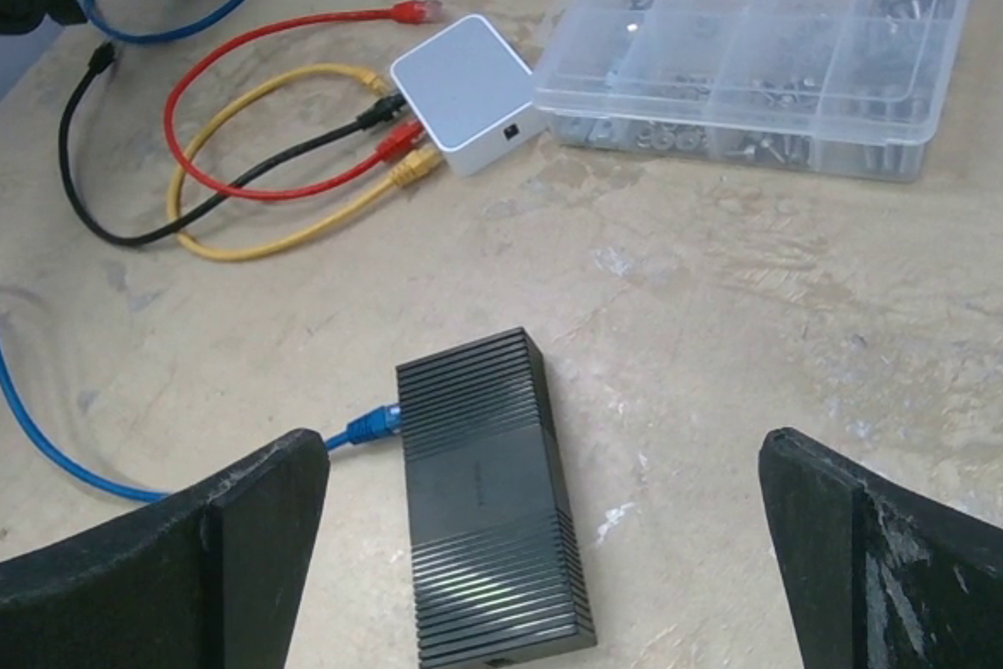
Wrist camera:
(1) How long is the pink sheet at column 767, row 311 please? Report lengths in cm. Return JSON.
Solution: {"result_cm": null}
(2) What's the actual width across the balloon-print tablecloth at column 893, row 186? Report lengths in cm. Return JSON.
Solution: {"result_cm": null}
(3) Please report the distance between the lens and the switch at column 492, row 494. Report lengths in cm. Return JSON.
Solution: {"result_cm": 31.1}
